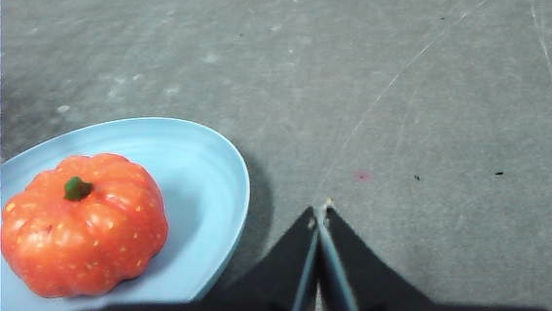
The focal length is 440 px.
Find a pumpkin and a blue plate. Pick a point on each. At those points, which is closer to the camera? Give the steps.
Pumpkin: pixel (83, 223), depth ≈ 21.6 cm
Blue plate: pixel (209, 165), depth ≈ 31.2 cm
Depths: 21.6 < 31.2
Closer: pumpkin
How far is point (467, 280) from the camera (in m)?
0.231
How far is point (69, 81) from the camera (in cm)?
45.3
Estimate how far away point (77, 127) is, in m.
0.385
